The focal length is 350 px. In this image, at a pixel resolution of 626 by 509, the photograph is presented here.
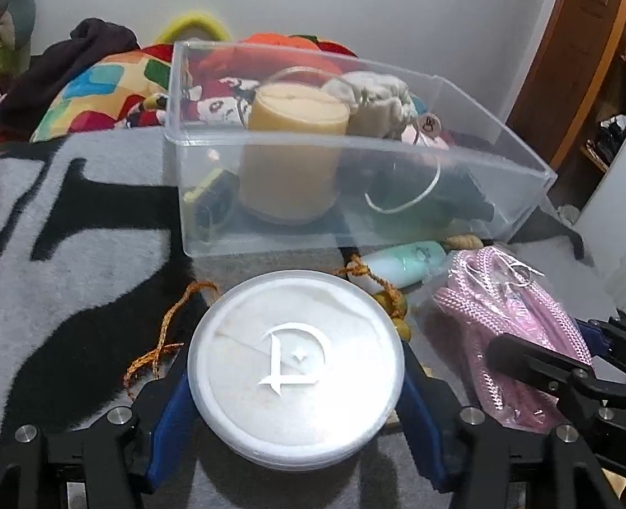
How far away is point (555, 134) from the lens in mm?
1686

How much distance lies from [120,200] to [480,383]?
22.2 centimetres

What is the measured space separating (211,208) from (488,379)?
0.154 meters

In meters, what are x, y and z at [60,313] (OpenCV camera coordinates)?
(-0.114, 0.026, 0.123)

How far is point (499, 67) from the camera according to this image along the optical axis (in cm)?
187.8

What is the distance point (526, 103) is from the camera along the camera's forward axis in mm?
1895

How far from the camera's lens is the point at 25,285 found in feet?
0.406

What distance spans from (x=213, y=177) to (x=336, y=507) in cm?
14.0

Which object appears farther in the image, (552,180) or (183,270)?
(552,180)

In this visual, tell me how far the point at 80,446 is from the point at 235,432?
41 millimetres

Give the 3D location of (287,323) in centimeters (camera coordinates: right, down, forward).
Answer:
(-0.8, 2.1, 10.3)

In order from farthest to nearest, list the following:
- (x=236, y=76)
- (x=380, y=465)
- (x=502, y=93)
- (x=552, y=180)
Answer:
(x=502, y=93) > (x=236, y=76) > (x=552, y=180) > (x=380, y=465)

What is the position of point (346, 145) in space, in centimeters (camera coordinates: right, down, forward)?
(1.5, -4.6, 14.1)

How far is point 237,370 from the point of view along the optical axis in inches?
3.60

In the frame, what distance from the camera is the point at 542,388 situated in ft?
0.379

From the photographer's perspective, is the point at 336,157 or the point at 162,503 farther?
the point at 336,157

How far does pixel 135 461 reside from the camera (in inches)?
2.38

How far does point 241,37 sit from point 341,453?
72.34 inches

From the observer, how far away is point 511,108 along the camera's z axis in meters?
2.058

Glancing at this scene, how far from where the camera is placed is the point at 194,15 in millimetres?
1300

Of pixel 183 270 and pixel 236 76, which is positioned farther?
pixel 236 76

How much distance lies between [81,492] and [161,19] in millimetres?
1816

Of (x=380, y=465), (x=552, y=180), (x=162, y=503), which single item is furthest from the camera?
(x=552, y=180)
